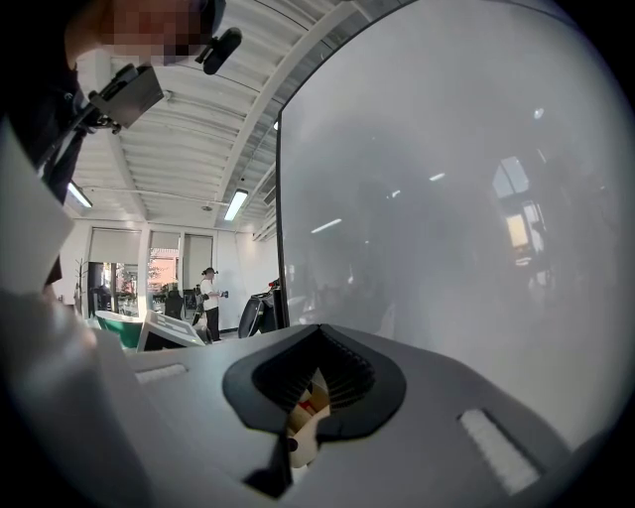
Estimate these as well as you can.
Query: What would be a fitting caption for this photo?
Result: A wide-angle gripper view of a bright room with a big glossy board and people in the background and at the edge.
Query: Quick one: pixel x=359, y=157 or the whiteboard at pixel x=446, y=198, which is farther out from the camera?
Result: Pixel x=359, y=157 is further.
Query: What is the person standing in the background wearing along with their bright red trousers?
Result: The trousers are dark rather than bright red, and they are worn with a light-coloured top and a dark hat or headgear.
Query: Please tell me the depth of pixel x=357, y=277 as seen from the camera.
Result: Depth: 17.7 cm.
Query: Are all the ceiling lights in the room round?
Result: No, some are long and straight.
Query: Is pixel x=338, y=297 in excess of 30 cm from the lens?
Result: no
